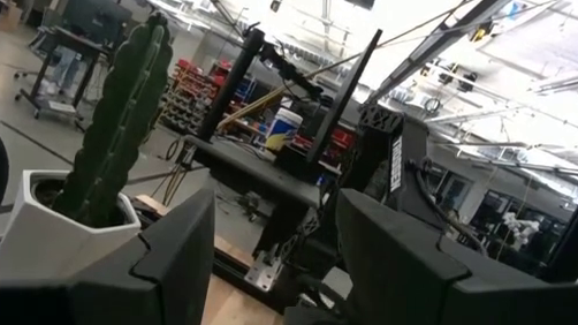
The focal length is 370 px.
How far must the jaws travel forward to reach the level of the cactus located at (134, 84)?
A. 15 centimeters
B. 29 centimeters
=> B.
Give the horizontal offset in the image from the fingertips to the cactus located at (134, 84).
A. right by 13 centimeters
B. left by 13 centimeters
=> B.
